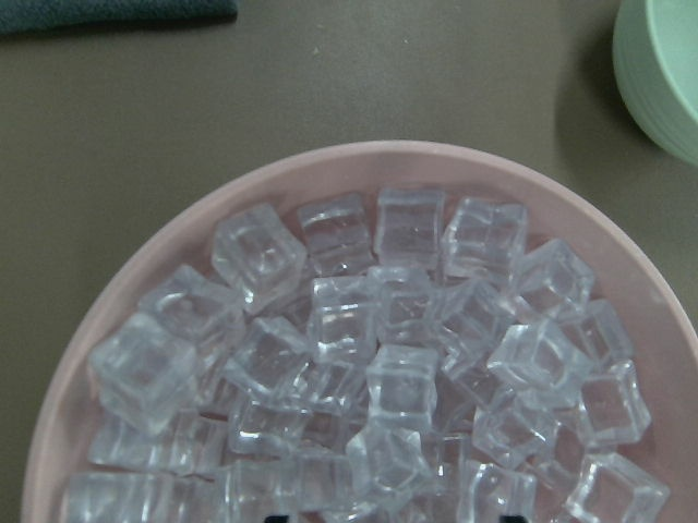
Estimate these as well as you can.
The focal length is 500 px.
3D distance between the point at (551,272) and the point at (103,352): 0.134 meters
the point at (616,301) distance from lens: 0.162 meters
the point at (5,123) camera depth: 0.222 meters
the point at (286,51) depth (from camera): 0.245 meters
